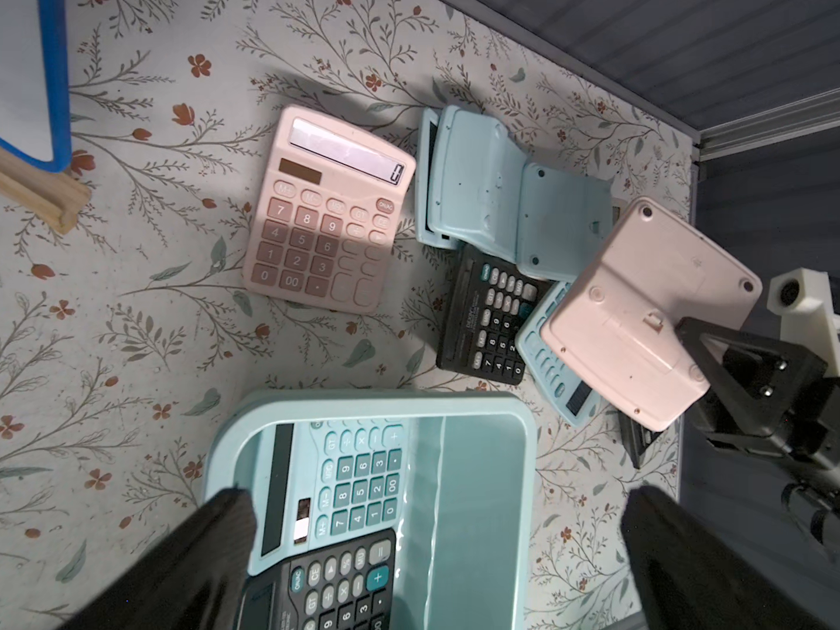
What left-right shift would put the TCP in line with the black calculator at [494, 297], in cm? right 6.7 centimeters
Relative to where the hand is now, is the pink calculator at [338, 175] left or right? left
How deep is the pink calculator at [338, 175] relative to the fingertips, in the gripper's pointing direction, in cm? around 27.7 centimeters
With 70 centimeters more along my pointing direction, would I still be short of the black calculator at [494, 297]? (yes/no) no
